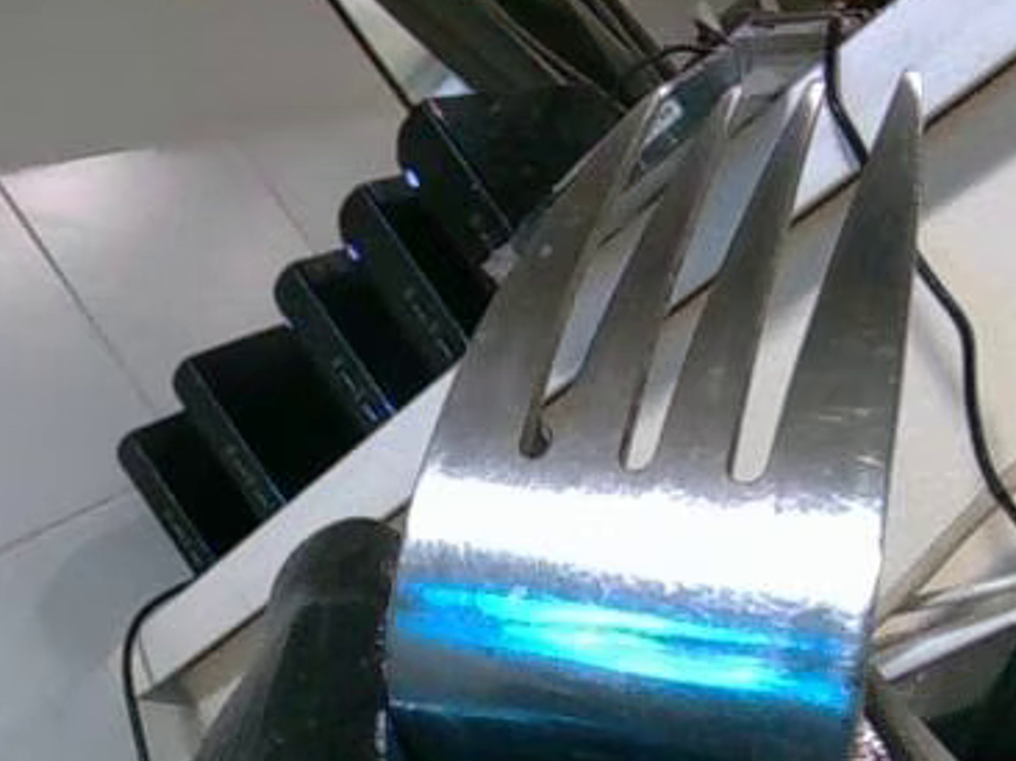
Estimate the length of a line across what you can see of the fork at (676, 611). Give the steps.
Real size: about 2.7 cm
Opposite edges: (398, 571), (865, 638)
Size in pixels = sqrt((865 - 398)^2 + (638 - 571)^2) = 472 px
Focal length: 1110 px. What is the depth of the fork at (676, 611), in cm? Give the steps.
Distance = focal length * real size / size in pixels = 1110 * 2.7 / 472 = 6.3 cm
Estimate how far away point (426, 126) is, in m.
0.543
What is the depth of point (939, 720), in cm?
38.5
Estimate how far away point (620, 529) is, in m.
0.066
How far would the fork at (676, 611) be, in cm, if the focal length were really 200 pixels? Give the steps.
Distance = focal length * real size / size in pixels = 200 * 2.7 / 472 = 1.1 cm
